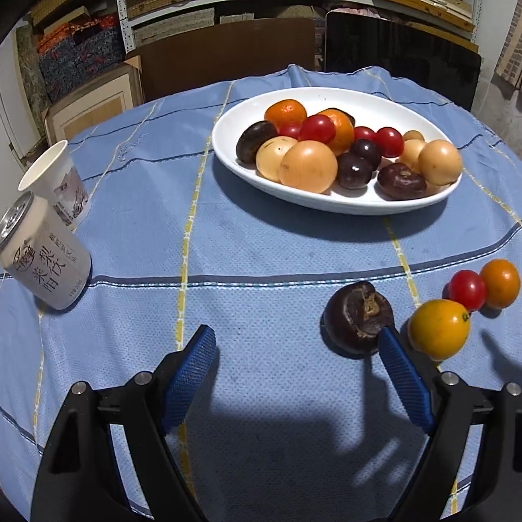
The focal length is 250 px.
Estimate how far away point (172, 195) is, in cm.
20.6
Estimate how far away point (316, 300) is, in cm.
15.3
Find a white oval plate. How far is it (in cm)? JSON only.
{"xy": [239, 125], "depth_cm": 23.8}
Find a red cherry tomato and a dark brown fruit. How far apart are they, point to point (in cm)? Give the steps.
Red cherry tomato: at (466, 290), depth ≈ 13.4 cm
Dark brown fruit: at (356, 317), depth ≈ 12.5 cm
Difference in the image plane ≈ 8.2 cm
Depth difference = 13.4 − 12.5 = 0.9 cm
Total distance = √(difference in the image plane² + depth difference²) = √(8.2² + 0.9²) = 8.2 cm
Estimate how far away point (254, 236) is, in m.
0.179
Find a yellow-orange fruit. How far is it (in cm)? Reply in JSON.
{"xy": [438, 328], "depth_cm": 11.4}
